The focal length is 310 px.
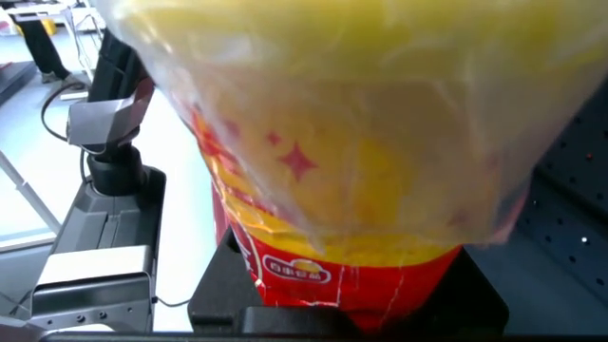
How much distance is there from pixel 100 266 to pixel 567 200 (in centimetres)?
57.2

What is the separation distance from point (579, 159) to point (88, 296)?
595mm

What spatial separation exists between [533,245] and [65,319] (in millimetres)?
573

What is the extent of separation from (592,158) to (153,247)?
549 mm

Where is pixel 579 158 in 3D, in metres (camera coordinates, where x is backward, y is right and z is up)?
(-0.280, 0.249, 0.011)

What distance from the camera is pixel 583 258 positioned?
10.78 inches

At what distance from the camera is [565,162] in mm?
293

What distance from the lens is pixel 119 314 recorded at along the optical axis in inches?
16.52

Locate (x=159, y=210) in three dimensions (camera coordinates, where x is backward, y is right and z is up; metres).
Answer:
(-0.541, -0.256, -0.070)

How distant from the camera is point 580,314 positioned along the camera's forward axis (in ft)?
0.834

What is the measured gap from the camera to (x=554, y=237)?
0.296 m

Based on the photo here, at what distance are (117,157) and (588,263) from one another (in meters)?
0.615

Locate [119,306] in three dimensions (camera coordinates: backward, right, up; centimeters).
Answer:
(-42.7, -25.9, -18.9)

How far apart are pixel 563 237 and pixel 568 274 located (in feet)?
0.110

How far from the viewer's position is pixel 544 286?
0.274 m

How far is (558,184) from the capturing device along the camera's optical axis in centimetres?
30.1

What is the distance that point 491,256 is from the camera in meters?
0.298

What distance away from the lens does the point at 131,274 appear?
43.9cm
